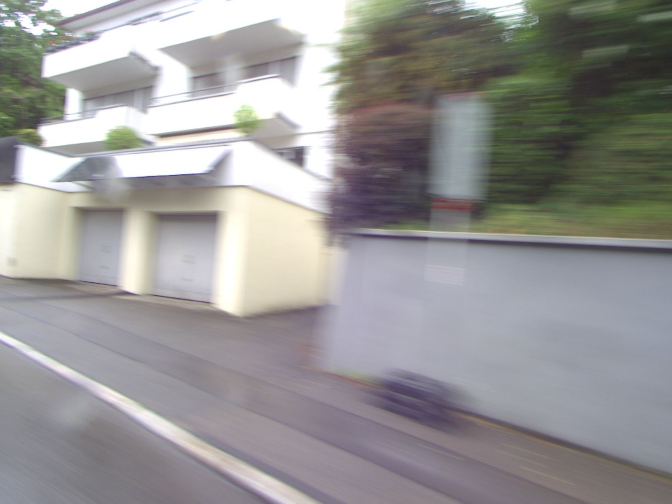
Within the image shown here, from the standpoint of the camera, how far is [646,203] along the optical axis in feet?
13.4

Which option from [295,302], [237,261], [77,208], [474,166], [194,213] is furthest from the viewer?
[77,208]

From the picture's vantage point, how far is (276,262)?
986 centimetres

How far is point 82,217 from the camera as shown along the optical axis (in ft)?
38.0

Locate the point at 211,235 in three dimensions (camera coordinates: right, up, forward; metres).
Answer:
(-2.90, 0.36, 9.50)

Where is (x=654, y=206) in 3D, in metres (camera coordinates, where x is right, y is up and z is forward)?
(3.03, 0.42, 4.13)

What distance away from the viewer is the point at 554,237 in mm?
4154

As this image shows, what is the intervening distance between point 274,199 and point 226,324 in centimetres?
316

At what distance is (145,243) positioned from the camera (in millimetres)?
10039

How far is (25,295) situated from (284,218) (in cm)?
582

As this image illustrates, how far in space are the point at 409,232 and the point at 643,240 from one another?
2.10 m

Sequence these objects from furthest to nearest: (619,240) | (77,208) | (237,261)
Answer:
1. (77,208)
2. (237,261)
3. (619,240)

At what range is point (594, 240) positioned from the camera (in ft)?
13.5

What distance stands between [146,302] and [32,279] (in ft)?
14.2

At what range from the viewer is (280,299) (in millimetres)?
10064

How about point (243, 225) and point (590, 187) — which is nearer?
point (590, 187)

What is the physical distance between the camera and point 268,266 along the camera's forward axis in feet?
31.3

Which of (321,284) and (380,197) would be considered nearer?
(380,197)

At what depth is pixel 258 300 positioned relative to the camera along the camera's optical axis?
9.24 meters

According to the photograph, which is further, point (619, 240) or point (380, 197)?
point (380, 197)

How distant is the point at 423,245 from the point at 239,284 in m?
5.03

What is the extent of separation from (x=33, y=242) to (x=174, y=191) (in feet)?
14.8

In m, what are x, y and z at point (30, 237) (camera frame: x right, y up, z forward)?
(-8.09, 0.38, 10.57)
